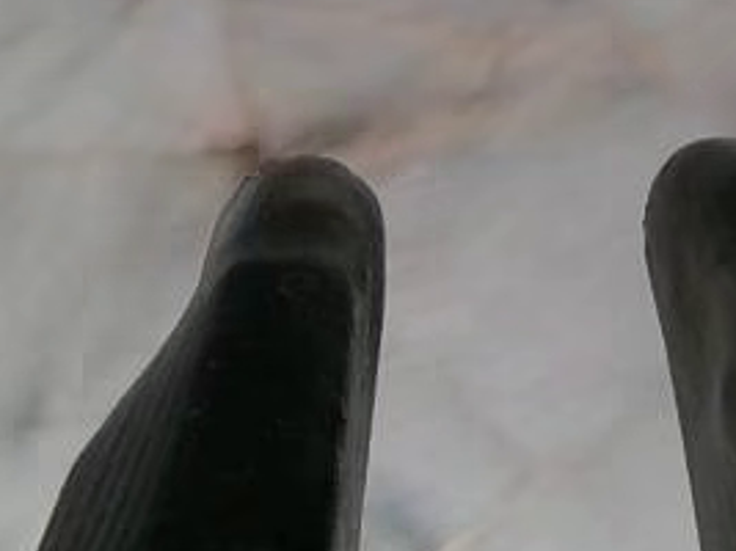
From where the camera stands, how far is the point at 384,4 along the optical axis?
66.1 centimetres

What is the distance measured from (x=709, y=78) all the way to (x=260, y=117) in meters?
0.267

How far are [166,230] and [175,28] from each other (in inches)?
4.84

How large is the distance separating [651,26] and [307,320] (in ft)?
1.988

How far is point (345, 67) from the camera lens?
0.668 meters

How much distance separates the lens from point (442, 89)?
0.659 meters

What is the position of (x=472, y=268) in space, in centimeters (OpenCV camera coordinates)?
(6.3, -0.4, 66.6)

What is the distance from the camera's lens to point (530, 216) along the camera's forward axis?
0.657m

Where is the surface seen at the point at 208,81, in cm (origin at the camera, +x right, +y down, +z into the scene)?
(-9.6, -11.8, 68.4)

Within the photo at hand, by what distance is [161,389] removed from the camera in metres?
0.068

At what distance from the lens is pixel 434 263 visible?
2.196 ft

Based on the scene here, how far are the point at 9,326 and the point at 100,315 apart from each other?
0.062 m

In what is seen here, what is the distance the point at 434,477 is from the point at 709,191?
0.604m

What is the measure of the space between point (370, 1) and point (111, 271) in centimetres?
22.9

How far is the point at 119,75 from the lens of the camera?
2.282 feet

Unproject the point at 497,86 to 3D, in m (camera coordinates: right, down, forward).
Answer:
(0.077, -0.111, 0.654)

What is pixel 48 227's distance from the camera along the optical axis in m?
0.715

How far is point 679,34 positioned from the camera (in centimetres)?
63.2
